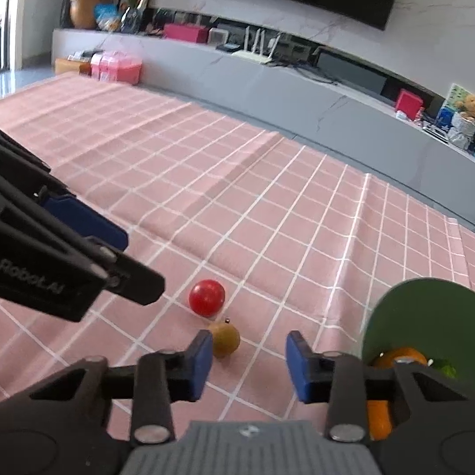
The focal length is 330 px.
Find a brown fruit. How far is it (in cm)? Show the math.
Pixel: (225, 339)
Edge pixels: (222, 320), (228, 355)
Size in the image = √((228 − 222)² + (355 − 320)²) = 36 px
Real size ≈ 2.5 cm
Distance from the camera = focal length × real size / size in the image = 330 × 2.5 / 36 = 22.9 cm
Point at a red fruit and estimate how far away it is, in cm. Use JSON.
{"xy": [206, 296], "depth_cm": 24.9}
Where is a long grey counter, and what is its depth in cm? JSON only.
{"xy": [300, 92], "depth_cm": 150.4}
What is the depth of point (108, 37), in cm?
168.6
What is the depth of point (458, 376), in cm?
24.3
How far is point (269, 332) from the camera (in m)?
0.262
